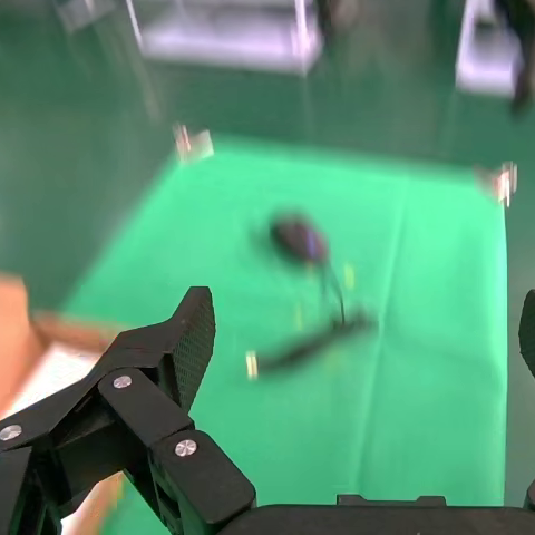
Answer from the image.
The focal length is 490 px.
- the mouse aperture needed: 6cm
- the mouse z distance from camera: 68cm
